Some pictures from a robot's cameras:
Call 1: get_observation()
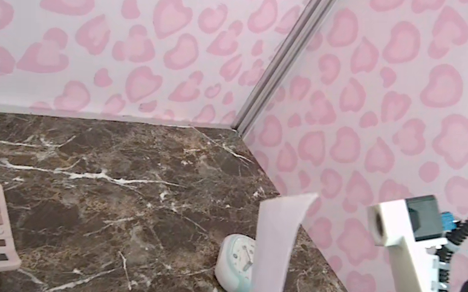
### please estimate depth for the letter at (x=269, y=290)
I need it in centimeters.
8 cm.

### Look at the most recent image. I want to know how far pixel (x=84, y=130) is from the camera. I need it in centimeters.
68 cm.

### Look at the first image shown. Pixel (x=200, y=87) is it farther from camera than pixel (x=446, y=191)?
Yes.

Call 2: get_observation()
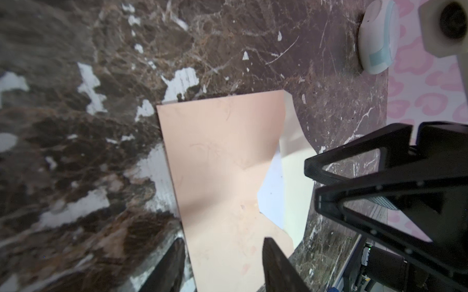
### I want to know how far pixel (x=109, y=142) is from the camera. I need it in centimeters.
8 cm.

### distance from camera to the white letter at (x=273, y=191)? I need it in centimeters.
17 cm.

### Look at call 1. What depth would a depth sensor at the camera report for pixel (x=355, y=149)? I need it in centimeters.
81 cm.

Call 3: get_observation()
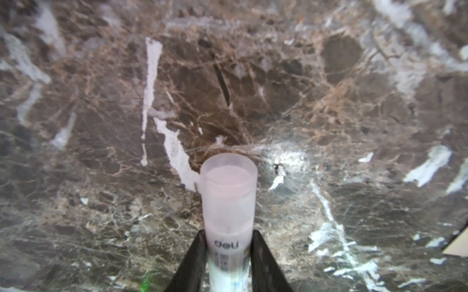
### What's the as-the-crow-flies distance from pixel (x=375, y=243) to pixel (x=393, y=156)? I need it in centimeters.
7 cm.

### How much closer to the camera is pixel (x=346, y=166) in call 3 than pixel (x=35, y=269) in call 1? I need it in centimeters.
37 cm.

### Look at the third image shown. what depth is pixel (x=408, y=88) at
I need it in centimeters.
7 cm.

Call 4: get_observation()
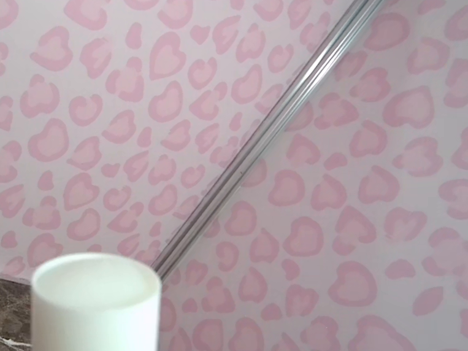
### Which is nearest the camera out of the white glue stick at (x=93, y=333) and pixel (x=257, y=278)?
The white glue stick at (x=93, y=333).

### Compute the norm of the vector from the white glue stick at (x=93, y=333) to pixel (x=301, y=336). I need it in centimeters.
78 cm.

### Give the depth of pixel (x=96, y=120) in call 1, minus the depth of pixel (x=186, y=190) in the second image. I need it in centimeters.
60 cm.

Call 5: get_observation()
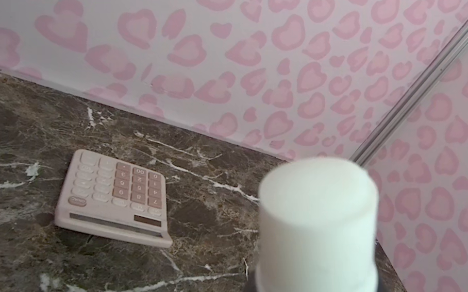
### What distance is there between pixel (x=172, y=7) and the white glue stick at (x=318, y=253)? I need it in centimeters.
57 cm.

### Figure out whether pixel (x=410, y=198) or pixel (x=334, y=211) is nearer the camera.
Pixel (x=334, y=211).

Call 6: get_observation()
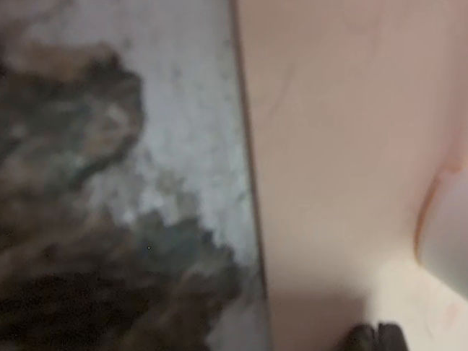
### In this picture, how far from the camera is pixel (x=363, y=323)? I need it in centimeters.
9 cm.

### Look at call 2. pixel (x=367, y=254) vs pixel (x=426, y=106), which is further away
Pixel (x=426, y=106).

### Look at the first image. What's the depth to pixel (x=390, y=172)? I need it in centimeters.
76 cm.

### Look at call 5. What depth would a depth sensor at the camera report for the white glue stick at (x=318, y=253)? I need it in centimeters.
6 cm.

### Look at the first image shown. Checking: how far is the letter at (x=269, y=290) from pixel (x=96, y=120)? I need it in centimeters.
67 cm.

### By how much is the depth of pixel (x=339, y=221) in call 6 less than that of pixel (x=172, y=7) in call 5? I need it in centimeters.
49 cm.

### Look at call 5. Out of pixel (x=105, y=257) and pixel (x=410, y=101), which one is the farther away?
Pixel (x=410, y=101).

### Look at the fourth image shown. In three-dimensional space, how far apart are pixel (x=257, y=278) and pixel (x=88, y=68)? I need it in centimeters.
50 cm.

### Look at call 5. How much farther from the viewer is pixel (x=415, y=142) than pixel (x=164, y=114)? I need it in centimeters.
13 cm.

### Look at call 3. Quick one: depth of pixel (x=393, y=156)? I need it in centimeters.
8 cm.

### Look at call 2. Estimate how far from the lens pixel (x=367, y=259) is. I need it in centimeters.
37 cm.

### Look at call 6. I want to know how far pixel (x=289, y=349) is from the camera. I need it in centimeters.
9 cm.

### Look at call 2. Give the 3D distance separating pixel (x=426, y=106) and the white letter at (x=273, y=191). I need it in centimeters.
61 cm.

